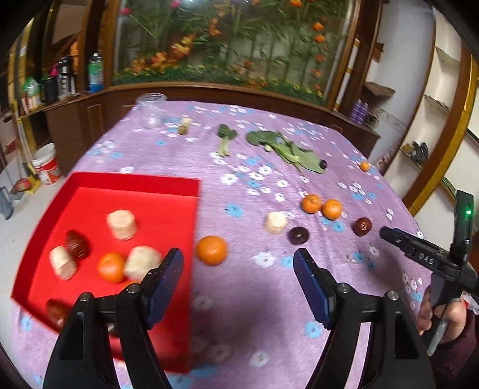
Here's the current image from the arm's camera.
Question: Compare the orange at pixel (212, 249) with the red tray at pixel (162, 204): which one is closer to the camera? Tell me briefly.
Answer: The orange is the nearer one.

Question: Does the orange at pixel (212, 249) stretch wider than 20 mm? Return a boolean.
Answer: true

